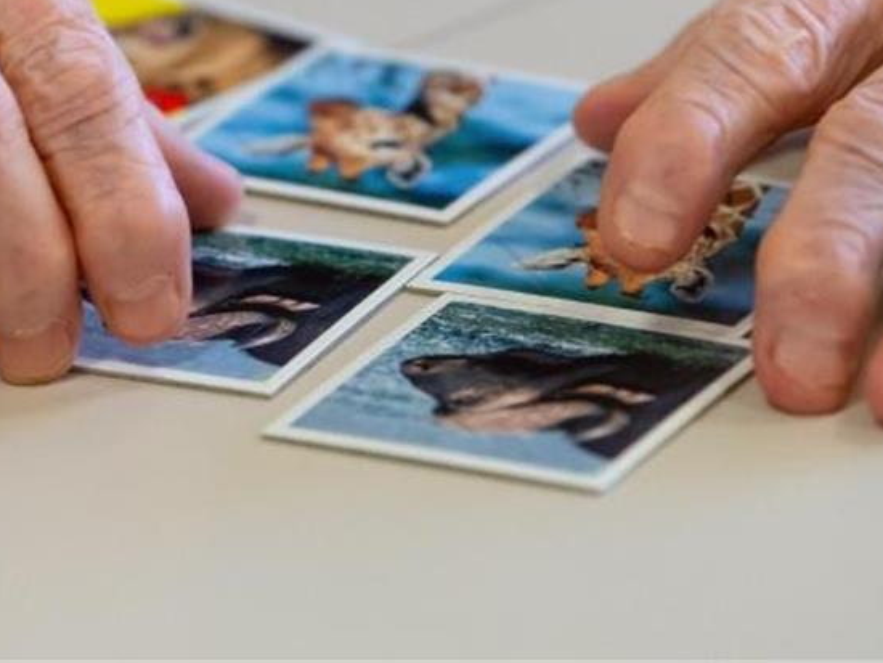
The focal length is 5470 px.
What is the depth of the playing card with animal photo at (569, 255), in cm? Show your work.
Edges: (423, 276), (750, 327)
True size: about 5.7 cm
Apparent size = sqrt((750 - 423)^2 + (327 - 276)^2) = 331 px
Depth = focal length * true size / apparent size = 5470 * 5.7 / 331 = 94.2 cm
